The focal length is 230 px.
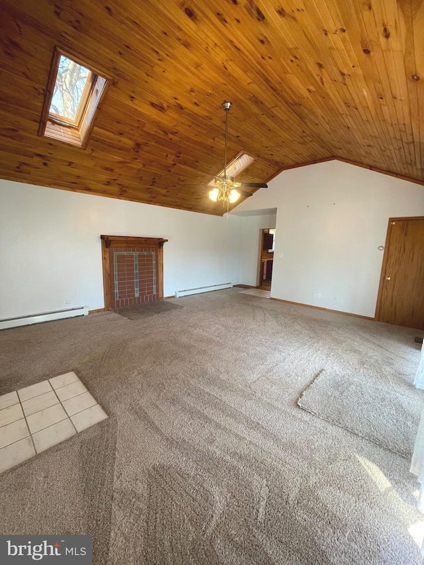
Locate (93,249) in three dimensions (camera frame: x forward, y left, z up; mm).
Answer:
(4754, 2458, 688)

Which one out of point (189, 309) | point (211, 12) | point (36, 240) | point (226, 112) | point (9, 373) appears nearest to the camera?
point (211, 12)

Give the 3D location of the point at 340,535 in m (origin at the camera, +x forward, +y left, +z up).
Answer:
(1.19, -0.67, -1.31)

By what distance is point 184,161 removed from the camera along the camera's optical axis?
4.54 metres

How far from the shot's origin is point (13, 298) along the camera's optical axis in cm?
392

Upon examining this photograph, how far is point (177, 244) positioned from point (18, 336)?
3.92 metres

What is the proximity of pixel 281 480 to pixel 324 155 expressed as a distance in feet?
18.8

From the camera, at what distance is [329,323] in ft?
15.0

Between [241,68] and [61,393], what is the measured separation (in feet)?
12.8

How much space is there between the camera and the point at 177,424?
1899mm

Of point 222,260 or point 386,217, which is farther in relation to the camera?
point 222,260

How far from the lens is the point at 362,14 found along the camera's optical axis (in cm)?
146

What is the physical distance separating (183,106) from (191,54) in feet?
2.82

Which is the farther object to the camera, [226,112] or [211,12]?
[226,112]

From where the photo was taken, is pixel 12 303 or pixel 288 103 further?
pixel 12 303

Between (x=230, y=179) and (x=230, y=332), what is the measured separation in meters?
2.41

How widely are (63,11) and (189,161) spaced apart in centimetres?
277

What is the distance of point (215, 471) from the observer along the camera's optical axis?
151 centimetres

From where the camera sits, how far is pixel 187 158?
4469 millimetres

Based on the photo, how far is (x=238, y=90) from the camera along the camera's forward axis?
291 cm

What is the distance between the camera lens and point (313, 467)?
156cm

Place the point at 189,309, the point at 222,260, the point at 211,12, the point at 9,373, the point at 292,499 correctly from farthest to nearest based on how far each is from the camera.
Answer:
the point at 222,260
the point at 189,309
the point at 9,373
the point at 211,12
the point at 292,499

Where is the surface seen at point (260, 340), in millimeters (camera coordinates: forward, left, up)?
(3633, -773, -926)
